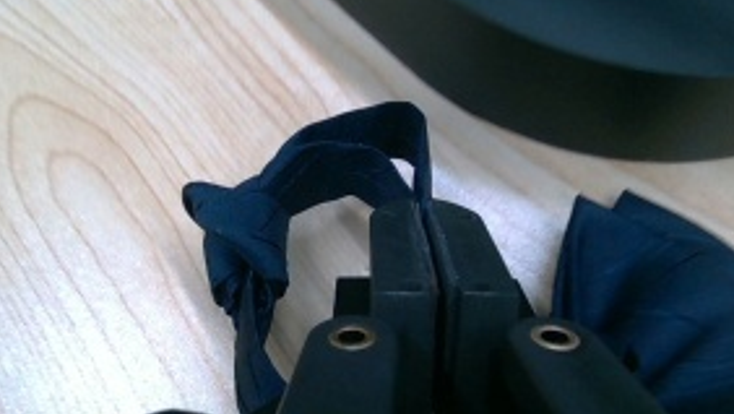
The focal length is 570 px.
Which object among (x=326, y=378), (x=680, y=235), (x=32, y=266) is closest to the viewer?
(x=326, y=378)

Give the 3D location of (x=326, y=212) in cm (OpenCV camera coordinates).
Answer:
(-0.8, 0.1, 11.0)

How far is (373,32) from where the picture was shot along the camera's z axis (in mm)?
146

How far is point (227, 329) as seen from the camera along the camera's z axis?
113 millimetres

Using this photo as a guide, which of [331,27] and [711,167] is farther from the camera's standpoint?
[331,27]

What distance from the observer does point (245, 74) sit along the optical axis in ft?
0.477

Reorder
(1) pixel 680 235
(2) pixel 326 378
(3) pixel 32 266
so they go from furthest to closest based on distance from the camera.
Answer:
(3) pixel 32 266 → (1) pixel 680 235 → (2) pixel 326 378

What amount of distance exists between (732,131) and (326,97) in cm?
9.0

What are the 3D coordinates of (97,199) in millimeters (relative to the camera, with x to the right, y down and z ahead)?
(-62, -2, 130)

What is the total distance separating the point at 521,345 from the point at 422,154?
0.159ft

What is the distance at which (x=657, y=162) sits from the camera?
12.8cm

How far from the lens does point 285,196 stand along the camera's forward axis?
104 mm

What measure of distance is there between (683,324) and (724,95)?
0.151 feet

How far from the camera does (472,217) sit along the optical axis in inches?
3.79

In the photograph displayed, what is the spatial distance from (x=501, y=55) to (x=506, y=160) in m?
0.026

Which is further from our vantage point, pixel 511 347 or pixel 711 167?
pixel 711 167

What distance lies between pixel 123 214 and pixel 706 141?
0.421ft

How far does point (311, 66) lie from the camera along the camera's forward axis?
145 millimetres

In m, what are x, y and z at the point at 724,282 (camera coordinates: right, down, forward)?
(0.058, 0.012, 0.090)

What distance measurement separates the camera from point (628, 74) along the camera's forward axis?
103 mm

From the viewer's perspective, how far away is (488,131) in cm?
13.4

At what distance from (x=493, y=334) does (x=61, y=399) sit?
0.086m

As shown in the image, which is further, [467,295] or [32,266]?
[32,266]
